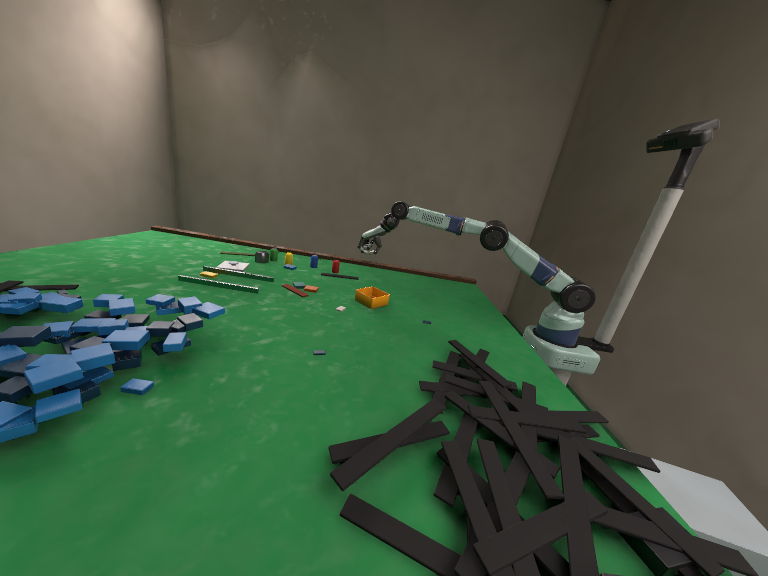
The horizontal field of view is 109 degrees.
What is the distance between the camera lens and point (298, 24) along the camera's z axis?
2691 mm

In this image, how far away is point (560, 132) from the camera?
9.509ft

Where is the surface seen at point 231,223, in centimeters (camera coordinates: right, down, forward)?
(-183.8, -77.7, 333.8)

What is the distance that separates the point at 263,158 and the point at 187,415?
10.541ft

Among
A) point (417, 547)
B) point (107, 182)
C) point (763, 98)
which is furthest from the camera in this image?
point (107, 182)

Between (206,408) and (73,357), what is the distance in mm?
264

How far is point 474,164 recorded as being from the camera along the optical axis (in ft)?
9.93

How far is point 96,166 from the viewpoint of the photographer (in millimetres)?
2352

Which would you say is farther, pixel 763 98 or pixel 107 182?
pixel 107 182

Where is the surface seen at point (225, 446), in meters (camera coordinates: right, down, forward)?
(-0.280, 0.280, 0.489)

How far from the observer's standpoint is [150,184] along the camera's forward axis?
2.90m

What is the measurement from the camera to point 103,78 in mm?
2294

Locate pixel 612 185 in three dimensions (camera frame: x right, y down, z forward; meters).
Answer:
(1.782, -0.799, 2.161)

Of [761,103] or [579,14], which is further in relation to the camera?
[579,14]

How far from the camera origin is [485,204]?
10.355 ft

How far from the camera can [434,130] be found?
2937 mm

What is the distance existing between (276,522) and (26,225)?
2.95 metres

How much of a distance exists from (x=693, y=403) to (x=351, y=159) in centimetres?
323.4

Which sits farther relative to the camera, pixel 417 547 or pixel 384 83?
pixel 384 83

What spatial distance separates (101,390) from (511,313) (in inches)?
141.11

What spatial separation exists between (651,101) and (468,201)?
1551 mm

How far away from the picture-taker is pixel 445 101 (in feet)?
9.35

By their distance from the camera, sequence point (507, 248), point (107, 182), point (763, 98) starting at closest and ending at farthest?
1. point (507, 248)
2. point (763, 98)
3. point (107, 182)
